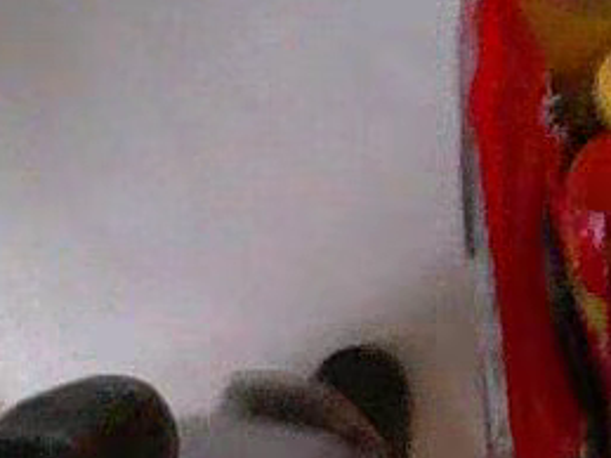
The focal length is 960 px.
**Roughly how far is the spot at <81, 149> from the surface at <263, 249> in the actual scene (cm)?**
13.6 cm or so.

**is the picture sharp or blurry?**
pretty blurry and grainy

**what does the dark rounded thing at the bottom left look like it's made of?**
maybe rubber or plastic

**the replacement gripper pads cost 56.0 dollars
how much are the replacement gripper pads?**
they cost 56.0 dollars.

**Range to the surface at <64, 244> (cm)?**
Around 64.4 cm.

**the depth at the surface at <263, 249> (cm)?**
62.5 cm, roughly.

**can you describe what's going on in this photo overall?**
it's a close view of a mostly empty pale grey surface, with dark rounded shapes poking in along the bottom. on the right there's a bright red edge with some glossy red and yellow stuff beside it.

